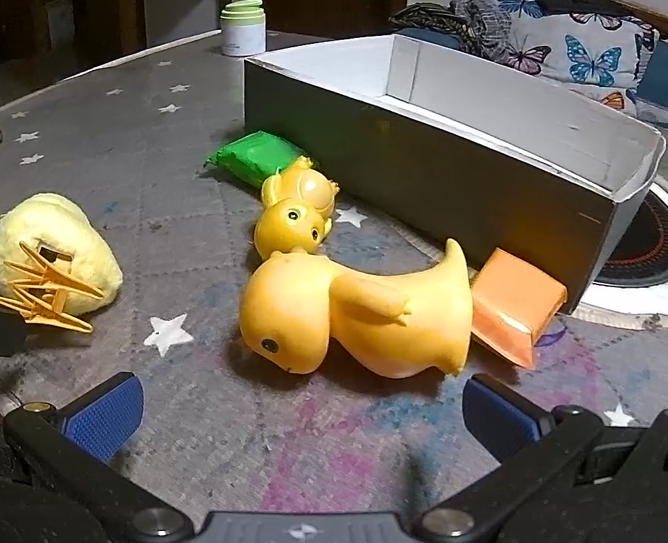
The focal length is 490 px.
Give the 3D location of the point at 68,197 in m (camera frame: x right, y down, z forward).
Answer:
(-0.188, -0.052, 0.313)

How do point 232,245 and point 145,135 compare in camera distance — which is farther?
point 145,135

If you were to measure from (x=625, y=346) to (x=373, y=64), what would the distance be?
0.350 meters

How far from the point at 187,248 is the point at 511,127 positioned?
0.302m

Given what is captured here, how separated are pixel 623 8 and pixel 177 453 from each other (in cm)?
196.0

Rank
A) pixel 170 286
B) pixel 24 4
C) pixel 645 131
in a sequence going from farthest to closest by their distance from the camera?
pixel 24 4 > pixel 645 131 > pixel 170 286

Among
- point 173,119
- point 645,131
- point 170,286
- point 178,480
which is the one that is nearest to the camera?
point 178,480

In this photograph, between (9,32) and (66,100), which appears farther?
(9,32)

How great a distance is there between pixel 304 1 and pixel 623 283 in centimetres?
256.6

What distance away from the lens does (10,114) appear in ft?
1.489

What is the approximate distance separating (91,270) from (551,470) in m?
0.203

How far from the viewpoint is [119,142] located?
388 millimetres

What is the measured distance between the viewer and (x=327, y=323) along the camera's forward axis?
186mm

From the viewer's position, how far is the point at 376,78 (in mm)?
466

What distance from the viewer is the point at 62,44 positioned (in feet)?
11.195

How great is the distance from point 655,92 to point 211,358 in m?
1.979

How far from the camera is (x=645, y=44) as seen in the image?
4.429ft

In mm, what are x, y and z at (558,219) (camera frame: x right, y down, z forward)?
(113, -25, 230)

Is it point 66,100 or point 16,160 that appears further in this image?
point 66,100

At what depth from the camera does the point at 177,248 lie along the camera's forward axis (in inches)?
10.69

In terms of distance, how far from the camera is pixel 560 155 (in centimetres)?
38.7

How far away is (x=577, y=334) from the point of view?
0.237 meters

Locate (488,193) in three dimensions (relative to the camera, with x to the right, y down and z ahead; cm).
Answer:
(8.2, -4.1, 25.2)
